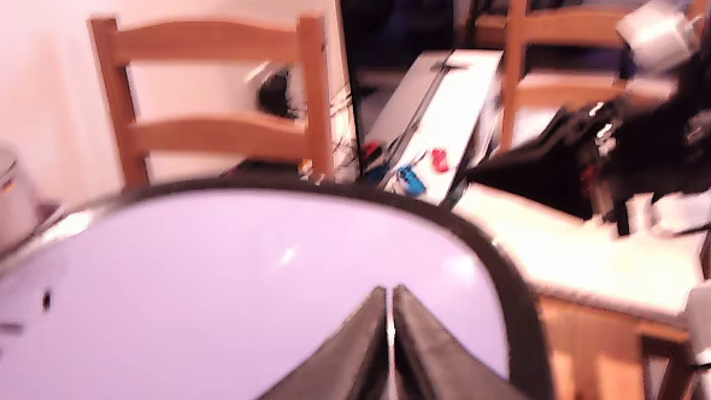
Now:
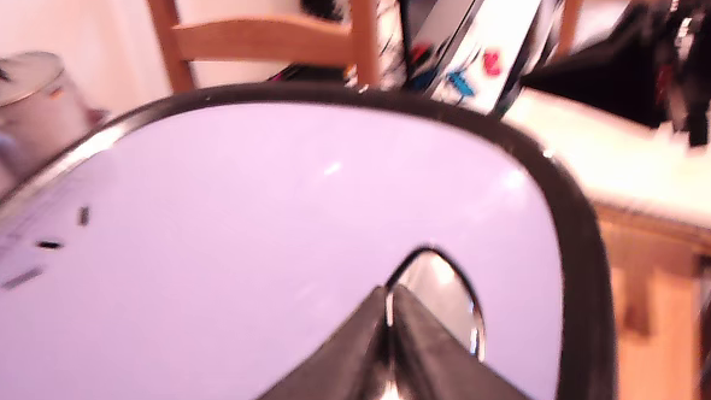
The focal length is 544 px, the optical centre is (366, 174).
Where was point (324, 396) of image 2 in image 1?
on the gripper
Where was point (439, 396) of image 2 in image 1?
on the gripper
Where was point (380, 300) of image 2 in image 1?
on the gripper
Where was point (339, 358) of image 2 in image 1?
on the gripper
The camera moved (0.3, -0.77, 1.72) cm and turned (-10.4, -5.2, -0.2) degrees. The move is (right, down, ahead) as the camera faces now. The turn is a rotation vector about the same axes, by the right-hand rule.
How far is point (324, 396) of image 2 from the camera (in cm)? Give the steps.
Match in image 1: it moves with the camera, so can't triangulate
Depth: about 8.2 cm
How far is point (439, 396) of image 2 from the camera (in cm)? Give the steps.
Match in image 1: it moves with the camera, so can't triangulate
Depth: about 8.2 cm
